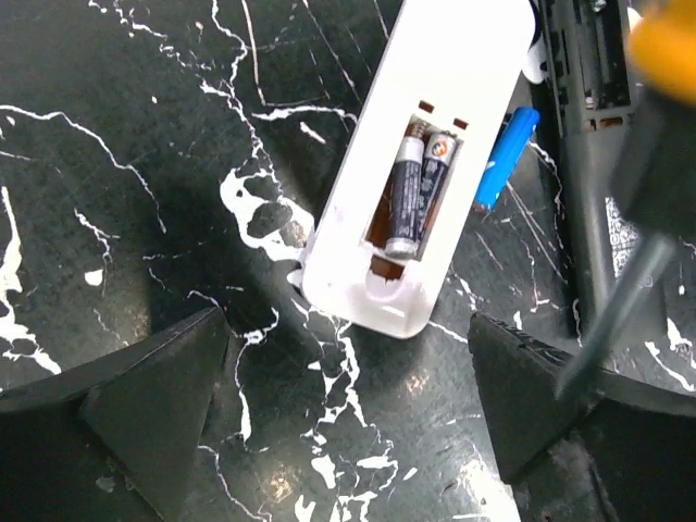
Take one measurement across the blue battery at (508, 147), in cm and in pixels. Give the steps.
Actual span ≈ 4.3 cm
Edges: (478, 205), (529, 108)
Apparent span = √((529 - 478)² + (205 - 108)²) = 110 px
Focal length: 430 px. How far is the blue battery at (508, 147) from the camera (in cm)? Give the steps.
Distance from the camera = focal length · actual span / apparent span = 430 · 4.3 / 110 = 16.8 cm
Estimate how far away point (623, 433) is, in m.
0.07
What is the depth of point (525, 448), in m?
0.10
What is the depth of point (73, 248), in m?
0.14
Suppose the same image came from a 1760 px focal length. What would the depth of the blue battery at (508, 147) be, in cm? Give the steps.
Distance from the camera = focal length · actual span / apparent span = 1760 · 4.3 / 110 = 68.8 cm
